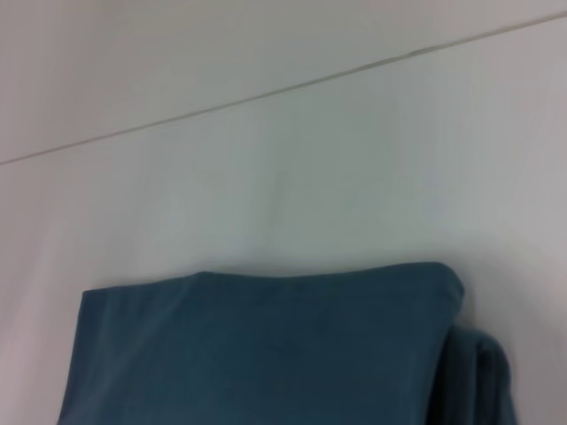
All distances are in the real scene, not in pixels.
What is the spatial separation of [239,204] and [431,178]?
4.96 inches

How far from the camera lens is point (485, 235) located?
0.254m

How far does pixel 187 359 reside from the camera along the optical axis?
1.030 feet

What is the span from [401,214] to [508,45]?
4.17 inches

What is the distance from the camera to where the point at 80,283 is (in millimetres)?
407

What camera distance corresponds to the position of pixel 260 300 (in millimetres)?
304

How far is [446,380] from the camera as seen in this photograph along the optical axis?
0.752ft

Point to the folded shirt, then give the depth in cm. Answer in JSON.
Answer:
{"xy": [258, 355], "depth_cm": 29.1}

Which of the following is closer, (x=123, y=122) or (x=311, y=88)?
(x=311, y=88)

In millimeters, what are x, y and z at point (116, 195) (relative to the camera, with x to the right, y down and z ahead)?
(-135, -16, 424)

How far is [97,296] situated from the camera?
1.231 ft

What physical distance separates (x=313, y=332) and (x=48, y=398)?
0.216 m

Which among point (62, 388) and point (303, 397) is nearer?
point (303, 397)

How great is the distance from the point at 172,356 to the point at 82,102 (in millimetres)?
292

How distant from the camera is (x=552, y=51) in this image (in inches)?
10.68

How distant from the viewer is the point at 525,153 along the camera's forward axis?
0.259 m

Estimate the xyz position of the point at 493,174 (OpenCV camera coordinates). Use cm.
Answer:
(10.0, -2.0, 26.4)

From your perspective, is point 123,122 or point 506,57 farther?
point 123,122
